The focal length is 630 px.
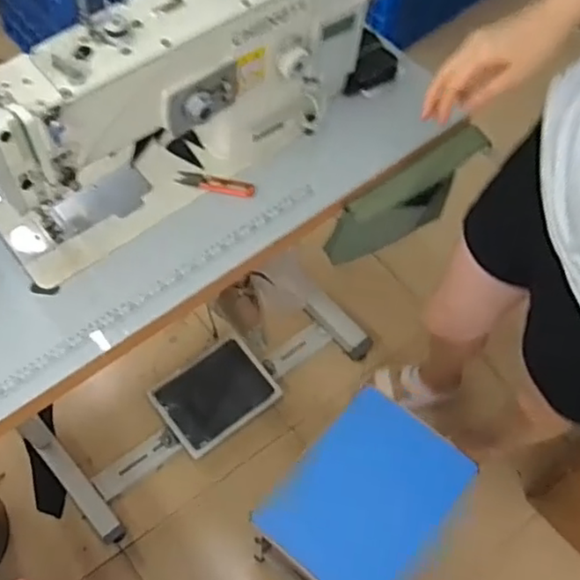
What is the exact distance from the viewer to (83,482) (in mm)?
1368

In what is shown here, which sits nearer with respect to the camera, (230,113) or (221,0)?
(221,0)

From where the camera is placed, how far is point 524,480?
145.8 cm

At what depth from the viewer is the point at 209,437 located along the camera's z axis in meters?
1.443

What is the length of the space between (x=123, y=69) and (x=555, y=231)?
0.514 meters

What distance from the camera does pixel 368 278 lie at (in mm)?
1563

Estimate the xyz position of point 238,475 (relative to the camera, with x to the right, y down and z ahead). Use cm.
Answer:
(-12.3, 43.5, 141.3)

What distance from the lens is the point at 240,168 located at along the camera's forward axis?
978mm

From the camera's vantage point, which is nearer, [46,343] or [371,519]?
[46,343]

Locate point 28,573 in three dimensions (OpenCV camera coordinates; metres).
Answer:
(-0.613, 0.662, 1.327)

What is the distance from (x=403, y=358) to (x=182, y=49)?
100.8 cm

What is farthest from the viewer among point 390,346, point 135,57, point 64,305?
point 390,346

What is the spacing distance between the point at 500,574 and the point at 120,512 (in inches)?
35.06

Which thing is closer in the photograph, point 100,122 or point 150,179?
point 100,122

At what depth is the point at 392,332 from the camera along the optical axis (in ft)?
5.222

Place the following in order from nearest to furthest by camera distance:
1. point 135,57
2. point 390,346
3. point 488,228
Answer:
point 135,57 < point 488,228 < point 390,346

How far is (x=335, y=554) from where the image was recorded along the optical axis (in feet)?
3.185

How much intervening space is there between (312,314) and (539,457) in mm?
603

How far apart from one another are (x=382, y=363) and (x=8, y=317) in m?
1.028

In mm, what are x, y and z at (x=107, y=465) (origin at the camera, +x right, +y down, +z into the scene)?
(-450, 432, 1460)

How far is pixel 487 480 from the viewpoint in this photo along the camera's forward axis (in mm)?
1491

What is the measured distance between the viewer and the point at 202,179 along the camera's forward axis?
3.094ft

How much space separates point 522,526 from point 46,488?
1.103m
